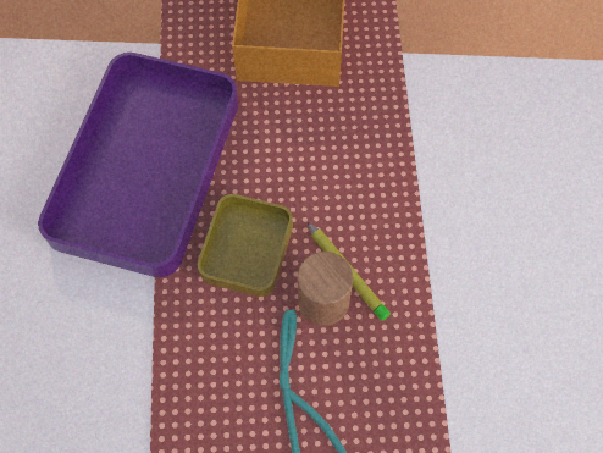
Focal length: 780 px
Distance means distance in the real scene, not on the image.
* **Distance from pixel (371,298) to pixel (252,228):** 12.5 cm
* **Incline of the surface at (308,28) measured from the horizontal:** 0°
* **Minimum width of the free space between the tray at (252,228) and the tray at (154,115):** 1.7 cm
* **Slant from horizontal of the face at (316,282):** 0°
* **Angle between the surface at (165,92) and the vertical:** 90°
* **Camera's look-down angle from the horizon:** 66°
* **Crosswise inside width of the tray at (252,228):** 6.3 cm
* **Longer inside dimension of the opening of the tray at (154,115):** 19.7 cm
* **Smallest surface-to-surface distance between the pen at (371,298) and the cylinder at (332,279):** 0.5 cm
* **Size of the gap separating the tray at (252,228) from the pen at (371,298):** 1.3 cm
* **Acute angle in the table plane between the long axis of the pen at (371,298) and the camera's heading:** 36°
